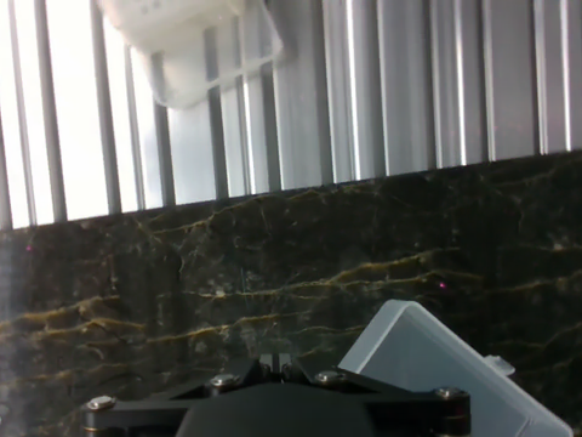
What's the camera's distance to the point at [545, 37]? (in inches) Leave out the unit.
16.1

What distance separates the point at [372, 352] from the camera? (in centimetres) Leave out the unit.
30.4

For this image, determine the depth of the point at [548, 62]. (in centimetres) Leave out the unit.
41.1

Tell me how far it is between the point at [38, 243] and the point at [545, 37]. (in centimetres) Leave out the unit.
40.6

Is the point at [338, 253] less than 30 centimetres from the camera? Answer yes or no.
No.

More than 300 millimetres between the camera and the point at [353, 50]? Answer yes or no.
Yes.

